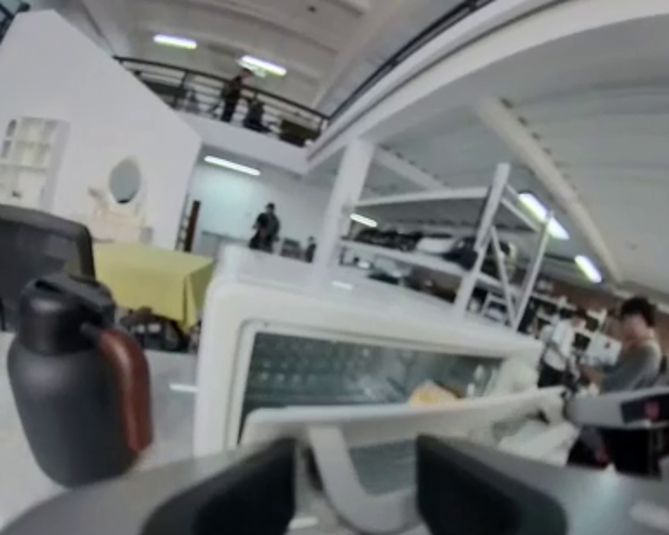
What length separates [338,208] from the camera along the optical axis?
2.969 meters

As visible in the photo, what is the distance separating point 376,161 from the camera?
3.429 m

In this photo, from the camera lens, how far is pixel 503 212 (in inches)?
51.52

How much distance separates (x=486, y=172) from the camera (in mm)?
3107

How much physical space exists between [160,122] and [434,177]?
389.1 centimetres

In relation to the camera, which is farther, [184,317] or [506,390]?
[184,317]

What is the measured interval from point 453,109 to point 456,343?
2707mm

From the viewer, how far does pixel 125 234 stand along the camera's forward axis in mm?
2738

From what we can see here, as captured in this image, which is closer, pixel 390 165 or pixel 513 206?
pixel 513 206

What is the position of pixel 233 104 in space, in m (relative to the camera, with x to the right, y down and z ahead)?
(-1.999, -3.264, 4.765)

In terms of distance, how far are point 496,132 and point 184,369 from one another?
2504 mm

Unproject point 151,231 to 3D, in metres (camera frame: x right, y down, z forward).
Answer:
(-2.363, -0.538, 3.083)

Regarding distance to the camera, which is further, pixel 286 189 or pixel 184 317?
pixel 286 189

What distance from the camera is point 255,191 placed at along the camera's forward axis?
18.184 feet

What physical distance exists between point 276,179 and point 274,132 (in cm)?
98.7

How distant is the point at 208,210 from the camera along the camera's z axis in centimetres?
523.8

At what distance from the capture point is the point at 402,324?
0.189 metres

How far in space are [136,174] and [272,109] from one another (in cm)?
332.2

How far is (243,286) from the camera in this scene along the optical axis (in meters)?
0.144

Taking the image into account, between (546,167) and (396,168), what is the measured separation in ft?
6.259

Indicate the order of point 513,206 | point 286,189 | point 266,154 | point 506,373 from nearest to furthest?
point 506,373 → point 513,206 → point 266,154 → point 286,189

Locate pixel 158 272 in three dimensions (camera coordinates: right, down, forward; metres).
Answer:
(-0.884, 0.001, 1.199)

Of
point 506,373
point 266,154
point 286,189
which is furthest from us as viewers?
point 286,189
